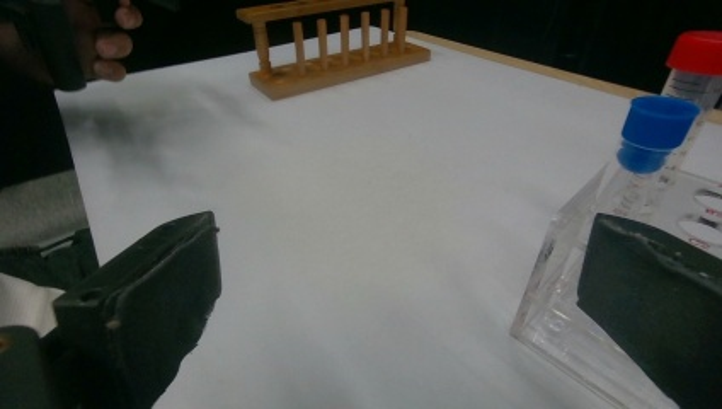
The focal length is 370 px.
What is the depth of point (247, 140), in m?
0.341
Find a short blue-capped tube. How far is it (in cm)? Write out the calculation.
Pixel: (659, 116)
Edges: (642, 172), (668, 98)
Size in pixels = √((668 - 642)² + (172 - 98)²) = 78 px
True size ≈ 2.2 cm
Depth = focal length × true size / size in pixels = 370 × 2.2 / 78 = 10.4 cm
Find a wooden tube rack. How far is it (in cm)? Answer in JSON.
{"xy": [293, 79], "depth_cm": 43.0}
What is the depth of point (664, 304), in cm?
6.7
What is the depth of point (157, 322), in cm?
6.4
